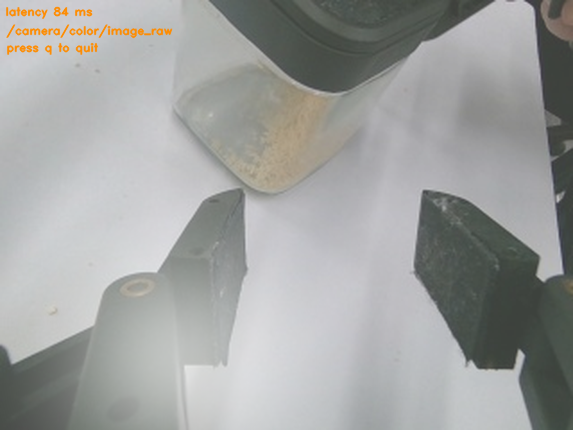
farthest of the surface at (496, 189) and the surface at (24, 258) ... surface at (496, 189)
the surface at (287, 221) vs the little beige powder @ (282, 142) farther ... surface at (287, 221)
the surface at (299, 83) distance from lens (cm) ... 11.8
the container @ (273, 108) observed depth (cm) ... 13.3
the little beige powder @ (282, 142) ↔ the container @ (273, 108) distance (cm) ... 1.4
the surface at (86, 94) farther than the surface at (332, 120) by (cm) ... 2.9
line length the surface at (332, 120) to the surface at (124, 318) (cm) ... 10.6
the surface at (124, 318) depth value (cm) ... 6.3
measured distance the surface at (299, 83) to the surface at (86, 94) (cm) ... 10.8
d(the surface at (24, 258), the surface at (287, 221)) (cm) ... 10.1
